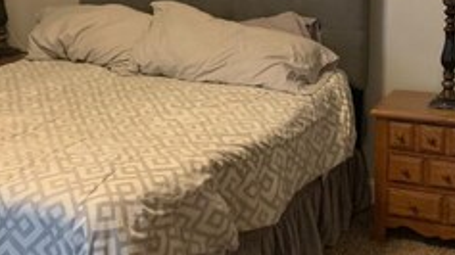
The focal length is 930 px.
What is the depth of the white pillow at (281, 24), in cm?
382.8
